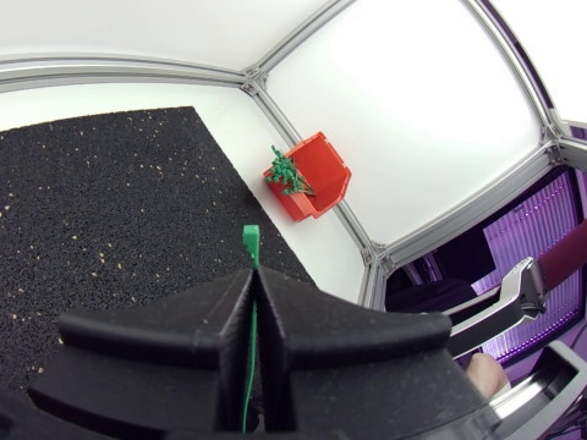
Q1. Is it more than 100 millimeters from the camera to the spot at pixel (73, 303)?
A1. yes

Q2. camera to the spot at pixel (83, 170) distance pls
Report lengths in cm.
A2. about 25.3 centimeters

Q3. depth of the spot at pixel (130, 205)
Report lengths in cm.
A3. about 29.2 centimeters

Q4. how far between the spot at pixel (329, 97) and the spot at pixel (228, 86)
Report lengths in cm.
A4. about 30.2 centimeters

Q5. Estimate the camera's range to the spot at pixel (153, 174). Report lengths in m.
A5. about 0.344 meters

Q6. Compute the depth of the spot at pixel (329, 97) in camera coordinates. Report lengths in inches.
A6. about 30.3 inches

